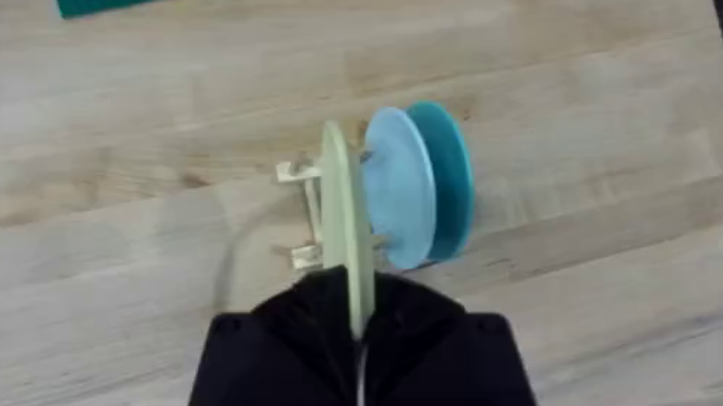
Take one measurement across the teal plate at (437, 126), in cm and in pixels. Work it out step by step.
Physical size ≈ 10.1 cm
Edges: (433, 101), (456, 253)
Size in the image = sqrt((456 - 433)^2 + (253 - 101)^2) = 154 px
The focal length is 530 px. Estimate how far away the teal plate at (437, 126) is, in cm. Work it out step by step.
Distance = focal length * physical size / size in the image = 530 * 10.1 / 154 = 34.8 cm
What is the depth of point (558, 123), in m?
0.47
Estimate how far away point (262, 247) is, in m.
0.42
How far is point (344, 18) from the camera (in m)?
0.45
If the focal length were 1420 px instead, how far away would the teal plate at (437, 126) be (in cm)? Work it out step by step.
Distance = focal length * physical size / size in the image = 1420 * 10.1 / 154 = 93.1 cm
